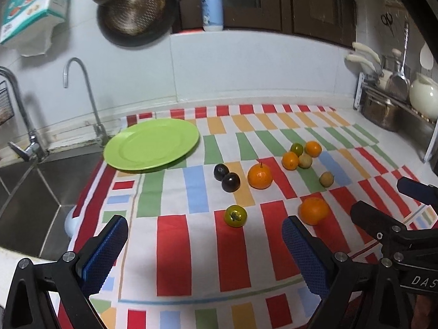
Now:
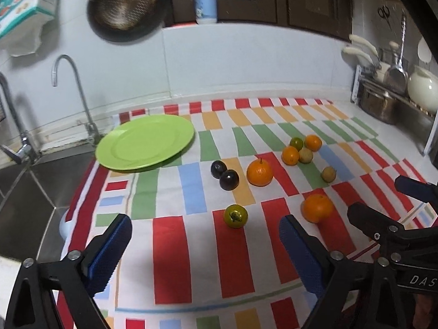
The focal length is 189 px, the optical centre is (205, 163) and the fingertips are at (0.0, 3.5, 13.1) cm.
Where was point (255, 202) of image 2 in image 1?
[254, 204]
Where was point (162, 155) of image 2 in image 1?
[168, 157]
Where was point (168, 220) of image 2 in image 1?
[172, 219]
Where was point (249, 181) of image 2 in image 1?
[249, 184]
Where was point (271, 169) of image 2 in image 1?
[271, 173]
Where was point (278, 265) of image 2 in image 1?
[274, 263]
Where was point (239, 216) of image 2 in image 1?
[238, 216]
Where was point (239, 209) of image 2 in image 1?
[239, 210]
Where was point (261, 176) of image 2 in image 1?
[261, 179]
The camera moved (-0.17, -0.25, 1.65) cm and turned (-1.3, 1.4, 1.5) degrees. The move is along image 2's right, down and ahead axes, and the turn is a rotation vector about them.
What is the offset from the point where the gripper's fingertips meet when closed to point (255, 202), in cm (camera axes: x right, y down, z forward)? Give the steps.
Match in image 1: (254, 204)
Lens distortion: small
Without the rotation = (254, 204) rotated by (1.3, -1.4, -1.5) degrees = (250, 198)
Disparity in x = 250 - 255 = -5 px, too small to triangulate
Estimated depth ≈ 25.2 cm
Right of the camera ≈ 6.9 cm
Down from the camera ≈ 5.4 cm
From the fingertips = (right, down, depth) - fingertips = (6.9, 5.4, 25.2) - (0.0, 3.5, 13.1) = (6.9, 1.9, 12.1) cm
If I closed now, would that point be between the fingertips? no
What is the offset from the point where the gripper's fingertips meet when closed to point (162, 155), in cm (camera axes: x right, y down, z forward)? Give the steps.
Match in image 1: (168, 157)
Lens distortion: small
Without the rotation = (168, 157) rotated by (1.3, -1.4, -1.5) degrees = (163, 154)
Disparity in x = 163 - 162 = 1 px, too small to triangulate
Estimated depth ≈ 33.8 cm
Right of the camera = (x - centre x) × depth / focal length = (162 - 205) × 33.8 / 189 = -7.7 cm
Down from the camera = (y - centre y) × depth / focal length = (155 - 163) × 33.8 / 189 = -1.4 cm
From the fingertips = (right, down, depth) - fingertips = (-7.7, -1.4, 33.8) - (0.0, 3.5, 13.1) = (-7.7, -4.9, 20.7) cm
If I closed now, would that point be between the fingertips? no
